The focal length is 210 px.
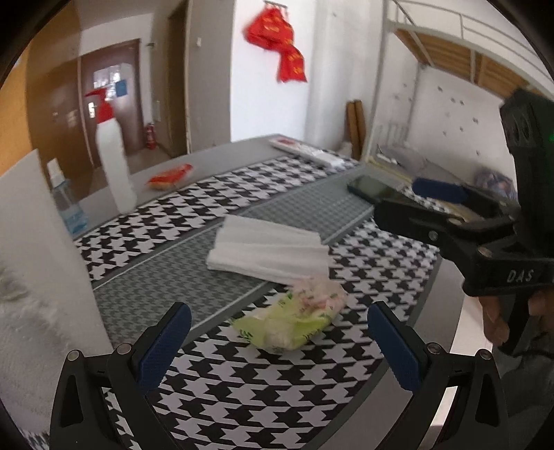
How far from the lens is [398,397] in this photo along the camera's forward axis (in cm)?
11.3

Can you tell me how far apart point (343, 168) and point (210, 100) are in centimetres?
135.0

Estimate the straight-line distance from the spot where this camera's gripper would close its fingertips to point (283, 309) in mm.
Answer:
24

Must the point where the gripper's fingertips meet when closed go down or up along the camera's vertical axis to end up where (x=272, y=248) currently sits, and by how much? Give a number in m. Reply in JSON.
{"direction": "up", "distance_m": 0.027}

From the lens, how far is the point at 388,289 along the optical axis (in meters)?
0.195

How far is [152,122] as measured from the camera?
2.649 meters

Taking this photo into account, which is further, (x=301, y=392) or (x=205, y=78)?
(x=205, y=78)

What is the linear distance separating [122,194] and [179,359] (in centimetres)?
24.7

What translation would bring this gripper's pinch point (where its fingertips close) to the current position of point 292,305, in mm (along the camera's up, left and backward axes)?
(-14, -11, -26)

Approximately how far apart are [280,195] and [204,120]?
5.064ft

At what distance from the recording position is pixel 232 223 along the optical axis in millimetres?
250

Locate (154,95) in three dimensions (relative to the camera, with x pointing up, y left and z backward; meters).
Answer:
(2.150, 1.834, -2.207)

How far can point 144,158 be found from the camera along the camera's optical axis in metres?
2.486

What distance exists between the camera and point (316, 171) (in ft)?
1.303

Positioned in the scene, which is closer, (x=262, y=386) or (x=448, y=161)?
(x=262, y=386)

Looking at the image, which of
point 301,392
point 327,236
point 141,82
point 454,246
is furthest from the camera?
point 141,82

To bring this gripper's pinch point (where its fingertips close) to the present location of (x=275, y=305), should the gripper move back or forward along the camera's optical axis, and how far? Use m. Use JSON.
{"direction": "forward", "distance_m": 0.023}

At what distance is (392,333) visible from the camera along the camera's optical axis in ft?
0.255

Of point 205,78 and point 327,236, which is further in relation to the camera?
point 205,78

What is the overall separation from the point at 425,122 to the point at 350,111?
0.802 metres

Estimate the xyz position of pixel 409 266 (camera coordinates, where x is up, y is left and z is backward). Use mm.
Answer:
(-30, -158, -221)

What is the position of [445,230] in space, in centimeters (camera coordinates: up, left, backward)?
(0.5, -8.0, -7.9)

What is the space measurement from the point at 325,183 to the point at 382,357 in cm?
29.2

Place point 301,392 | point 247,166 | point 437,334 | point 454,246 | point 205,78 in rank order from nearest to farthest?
point 454,246, point 301,392, point 437,334, point 247,166, point 205,78

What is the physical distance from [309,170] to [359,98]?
7.369ft

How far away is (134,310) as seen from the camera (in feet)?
0.520

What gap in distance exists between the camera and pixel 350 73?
1565 millimetres
